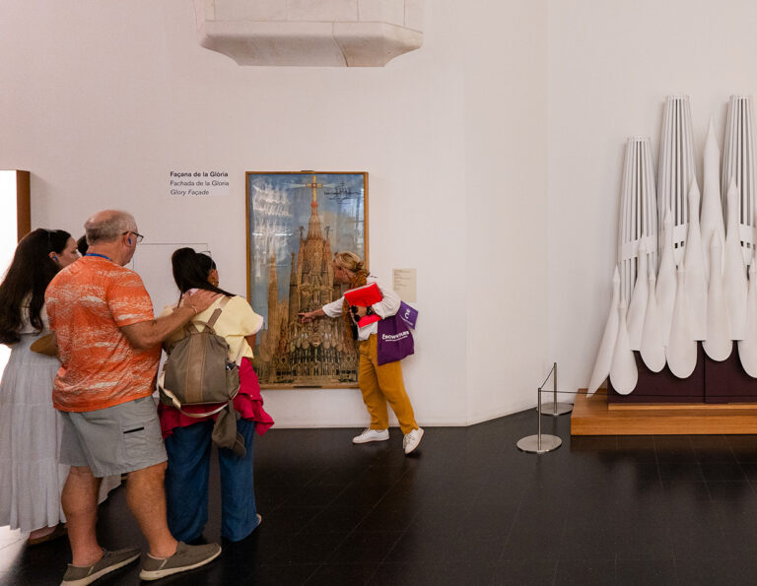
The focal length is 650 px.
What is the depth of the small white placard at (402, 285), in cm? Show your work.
Edge pixels: (406, 268), (406, 302)
True span ≈ 31.6 cm
Apparent span = 302 - 268 = 34 px
Depth = focal length · true span / apparent span = 650 · 31.6 / 34 = 604.1 cm
